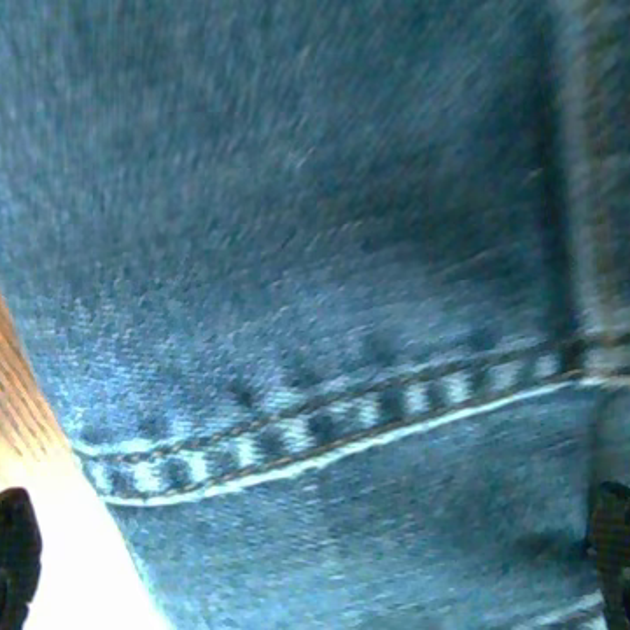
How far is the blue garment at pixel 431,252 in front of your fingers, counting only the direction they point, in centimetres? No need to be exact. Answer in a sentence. Moving straight along its axis, the tool tip reaches the level of the blue garment at pixel 431,252 after 3 centimetres.
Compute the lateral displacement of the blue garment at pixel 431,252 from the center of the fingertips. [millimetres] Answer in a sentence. The sideways correction needed to align the end effector with the blue garment at pixel 431,252 is 22 millimetres right.
